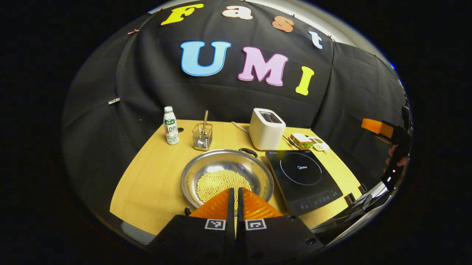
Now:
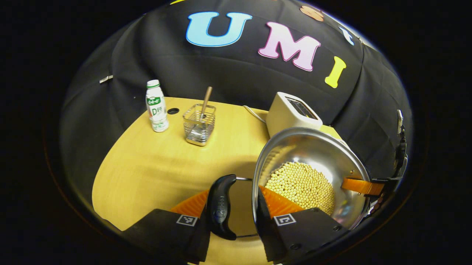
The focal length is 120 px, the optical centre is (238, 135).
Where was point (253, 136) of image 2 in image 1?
[240, 142]
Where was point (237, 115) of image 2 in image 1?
[227, 129]
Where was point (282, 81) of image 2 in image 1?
[259, 98]
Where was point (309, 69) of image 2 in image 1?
[280, 84]
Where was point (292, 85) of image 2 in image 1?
[267, 100]
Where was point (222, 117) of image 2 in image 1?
[217, 131]
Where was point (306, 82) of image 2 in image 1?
[279, 96]
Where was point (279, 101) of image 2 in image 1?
[255, 115]
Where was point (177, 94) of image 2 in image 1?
[179, 116]
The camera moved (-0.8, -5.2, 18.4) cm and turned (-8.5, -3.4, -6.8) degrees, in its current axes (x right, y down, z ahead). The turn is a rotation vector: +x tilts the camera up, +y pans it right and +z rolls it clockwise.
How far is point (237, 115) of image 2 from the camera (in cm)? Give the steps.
Same point in image 1: (227, 129)
Lens distortion: small
Without the rotation = (227, 129) rotated by (8.5, 3.4, 6.8) degrees = (236, 110)
Disparity in y = 110 - 115 = -5 px, too small to triangulate
Depth by eye ≈ 54.6 cm
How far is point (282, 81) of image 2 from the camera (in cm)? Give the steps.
Same point in image 1: (259, 98)
Lens distortion: too large to triangulate
Depth by eye ≈ 60.8 cm
